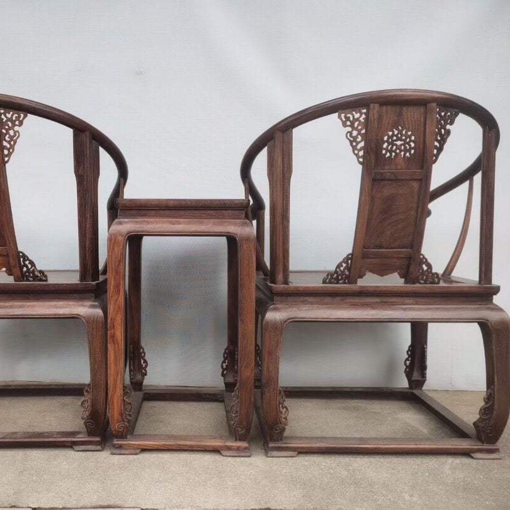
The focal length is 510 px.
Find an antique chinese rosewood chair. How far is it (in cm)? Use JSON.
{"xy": [385, 250], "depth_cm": 142.0}
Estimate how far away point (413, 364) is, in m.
1.942
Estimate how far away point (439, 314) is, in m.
1.428
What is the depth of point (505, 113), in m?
2.048
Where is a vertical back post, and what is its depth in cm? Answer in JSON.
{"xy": [487, 204], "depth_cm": 142.9}
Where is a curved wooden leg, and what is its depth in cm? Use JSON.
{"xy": [116, 332], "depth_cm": 145.6}
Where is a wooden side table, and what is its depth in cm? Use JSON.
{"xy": [238, 321], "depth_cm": 147.2}
